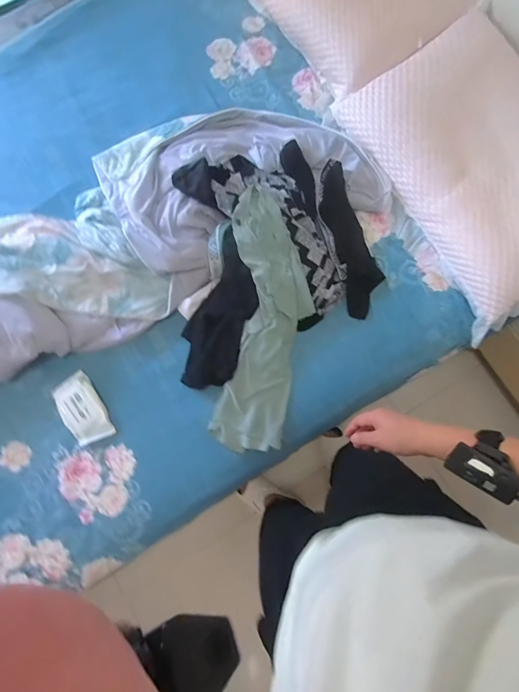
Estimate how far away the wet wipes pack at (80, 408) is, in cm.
83.6
